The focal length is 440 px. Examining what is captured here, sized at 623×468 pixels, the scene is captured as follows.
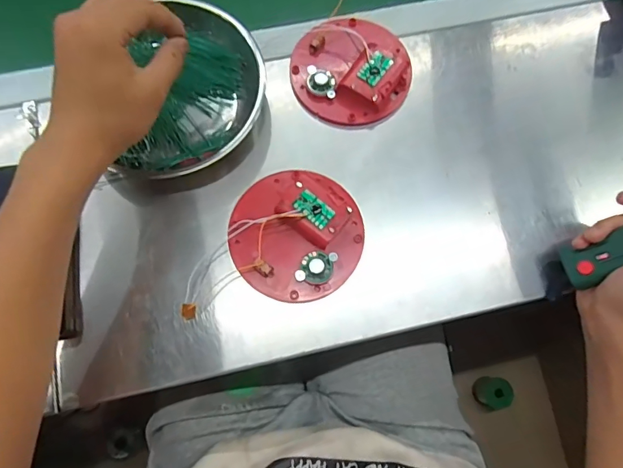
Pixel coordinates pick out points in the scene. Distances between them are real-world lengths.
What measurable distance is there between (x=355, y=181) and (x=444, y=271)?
0.118 m

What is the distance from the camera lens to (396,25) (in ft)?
1.635

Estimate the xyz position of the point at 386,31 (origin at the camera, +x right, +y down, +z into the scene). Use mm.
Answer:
(80, -216, 480)

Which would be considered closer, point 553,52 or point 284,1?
point 553,52

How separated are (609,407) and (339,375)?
0.262m

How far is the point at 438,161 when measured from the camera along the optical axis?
1.451 feet

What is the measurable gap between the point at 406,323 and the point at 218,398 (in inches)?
8.48

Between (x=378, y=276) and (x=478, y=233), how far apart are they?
0.105 m

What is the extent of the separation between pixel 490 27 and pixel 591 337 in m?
0.338

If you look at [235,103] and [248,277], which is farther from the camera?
[235,103]

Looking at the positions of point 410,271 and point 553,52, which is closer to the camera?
point 410,271

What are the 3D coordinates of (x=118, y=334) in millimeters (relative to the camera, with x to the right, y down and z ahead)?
(-202, 106, 456)

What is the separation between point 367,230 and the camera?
41.0 cm

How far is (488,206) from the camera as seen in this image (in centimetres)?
42.7

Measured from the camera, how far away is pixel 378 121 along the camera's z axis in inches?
17.80

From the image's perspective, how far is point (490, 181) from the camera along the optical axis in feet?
1.438

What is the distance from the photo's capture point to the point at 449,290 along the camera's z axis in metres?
0.400

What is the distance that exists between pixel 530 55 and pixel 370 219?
10.28 inches

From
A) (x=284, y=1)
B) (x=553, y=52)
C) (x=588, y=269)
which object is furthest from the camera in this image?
(x=284, y=1)

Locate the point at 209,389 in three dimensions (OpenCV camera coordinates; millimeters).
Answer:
(-106, 163, 453)

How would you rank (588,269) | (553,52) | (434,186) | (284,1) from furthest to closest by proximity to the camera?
(284,1) → (553,52) → (434,186) → (588,269)

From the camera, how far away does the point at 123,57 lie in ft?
0.996

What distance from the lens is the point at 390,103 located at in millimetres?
451
